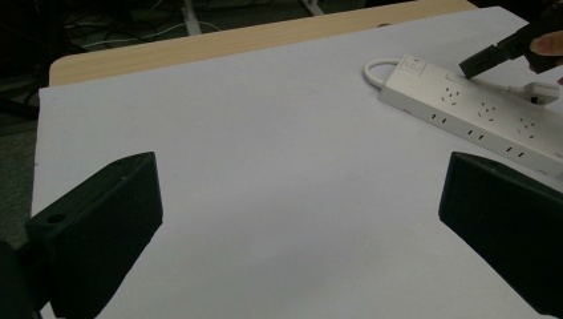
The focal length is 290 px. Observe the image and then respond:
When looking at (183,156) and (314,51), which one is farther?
(314,51)

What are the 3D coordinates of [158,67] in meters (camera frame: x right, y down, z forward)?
(-0.178, -0.134, 0.415)

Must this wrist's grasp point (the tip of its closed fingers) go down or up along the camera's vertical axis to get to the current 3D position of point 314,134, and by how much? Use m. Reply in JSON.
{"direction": "up", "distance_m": 0.031}

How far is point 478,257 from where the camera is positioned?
0.262 meters

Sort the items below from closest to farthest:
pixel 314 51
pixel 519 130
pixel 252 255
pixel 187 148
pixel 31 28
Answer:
pixel 252 255, pixel 187 148, pixel 519 130, pixel 314 51, pixel 31 28

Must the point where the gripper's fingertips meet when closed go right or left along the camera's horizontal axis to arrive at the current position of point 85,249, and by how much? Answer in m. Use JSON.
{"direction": "left", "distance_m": 0.049}

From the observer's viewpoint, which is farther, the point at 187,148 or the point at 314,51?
the point at 314,51

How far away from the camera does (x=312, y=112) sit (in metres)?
0.357

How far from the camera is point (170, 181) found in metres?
0.284

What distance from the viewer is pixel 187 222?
0.261 m

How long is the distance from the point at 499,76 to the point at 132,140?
1.698 ft

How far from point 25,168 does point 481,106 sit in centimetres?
133.3

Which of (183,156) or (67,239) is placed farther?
(183,156)

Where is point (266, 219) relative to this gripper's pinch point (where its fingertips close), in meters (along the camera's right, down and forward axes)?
(-0.024, 0.054, 0.157)

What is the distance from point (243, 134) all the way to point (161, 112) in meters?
0.103

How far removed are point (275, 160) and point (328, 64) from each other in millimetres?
191

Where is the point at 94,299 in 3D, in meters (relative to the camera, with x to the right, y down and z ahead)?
(-0.040, 0.030, 0.061)

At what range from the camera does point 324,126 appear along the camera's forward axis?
34.4 centimetres

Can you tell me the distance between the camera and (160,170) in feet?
0.953

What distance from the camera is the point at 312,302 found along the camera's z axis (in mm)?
230

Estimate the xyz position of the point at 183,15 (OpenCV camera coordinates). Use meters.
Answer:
(-0.527, -0.779, 1.546)

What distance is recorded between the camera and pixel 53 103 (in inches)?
13.08

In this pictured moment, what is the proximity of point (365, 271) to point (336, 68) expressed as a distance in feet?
0.924

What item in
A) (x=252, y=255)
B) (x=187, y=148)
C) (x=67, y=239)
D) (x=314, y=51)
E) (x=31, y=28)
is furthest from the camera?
(x=31, y=28)

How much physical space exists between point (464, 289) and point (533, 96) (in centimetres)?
28.7

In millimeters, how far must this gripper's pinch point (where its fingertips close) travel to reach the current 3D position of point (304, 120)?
243

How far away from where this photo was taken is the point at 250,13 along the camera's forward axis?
5.481 ft
